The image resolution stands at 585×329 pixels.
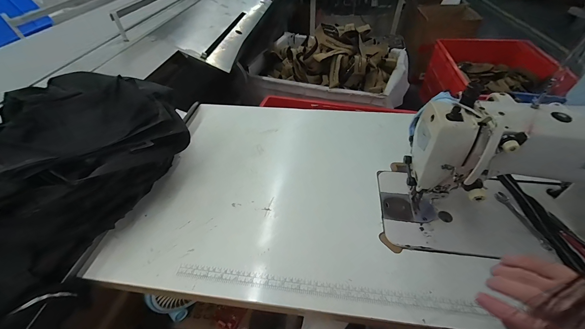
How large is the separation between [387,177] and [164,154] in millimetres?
459

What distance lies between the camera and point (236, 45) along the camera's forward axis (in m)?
1.31

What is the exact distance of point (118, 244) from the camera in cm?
44.6

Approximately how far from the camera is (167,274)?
413mm

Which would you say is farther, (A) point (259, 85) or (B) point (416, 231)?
(A) point (259, 85)

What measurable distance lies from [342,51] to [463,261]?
130.8 cm

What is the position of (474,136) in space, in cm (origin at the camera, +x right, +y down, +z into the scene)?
(23.3, -3.5, 32.6)

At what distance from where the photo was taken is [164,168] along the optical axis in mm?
502

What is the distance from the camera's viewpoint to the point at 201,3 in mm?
1524

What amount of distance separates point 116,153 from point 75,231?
137mm

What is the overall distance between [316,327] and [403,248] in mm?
220

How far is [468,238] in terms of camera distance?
45.9cm

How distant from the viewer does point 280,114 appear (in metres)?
0.71

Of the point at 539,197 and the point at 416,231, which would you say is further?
the point at 539,197

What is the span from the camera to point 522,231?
0.46 m

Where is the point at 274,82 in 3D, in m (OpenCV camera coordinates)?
(-0.107, -0.478, 1.480)

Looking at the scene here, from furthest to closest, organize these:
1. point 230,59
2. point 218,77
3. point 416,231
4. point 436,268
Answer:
point 218,77 > point 230,59 > point 416,231 > point 436,268

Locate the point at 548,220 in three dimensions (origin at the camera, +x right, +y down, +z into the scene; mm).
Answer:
(479, 106, 477)

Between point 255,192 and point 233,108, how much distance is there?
32.1 centimetres

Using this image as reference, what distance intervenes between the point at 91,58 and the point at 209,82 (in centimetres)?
57.4

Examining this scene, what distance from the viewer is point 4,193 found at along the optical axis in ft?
1.19

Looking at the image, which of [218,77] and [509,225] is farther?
[218,77]

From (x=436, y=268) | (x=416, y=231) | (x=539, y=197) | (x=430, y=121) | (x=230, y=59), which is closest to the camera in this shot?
(x=430, y=121)
